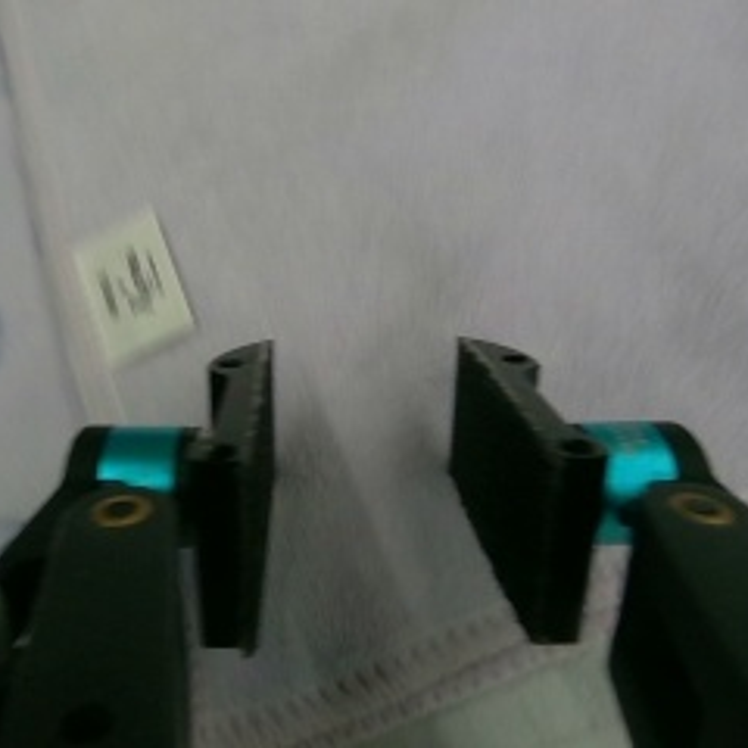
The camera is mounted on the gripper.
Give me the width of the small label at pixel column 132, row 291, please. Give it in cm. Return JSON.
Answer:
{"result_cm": 2.3}
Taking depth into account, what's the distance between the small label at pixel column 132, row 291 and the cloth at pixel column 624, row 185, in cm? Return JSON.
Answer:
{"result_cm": 12.1}
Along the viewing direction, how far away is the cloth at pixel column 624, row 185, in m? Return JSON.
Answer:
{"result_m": 0.156}
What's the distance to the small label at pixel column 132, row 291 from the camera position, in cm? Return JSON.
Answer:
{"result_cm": 17.2}
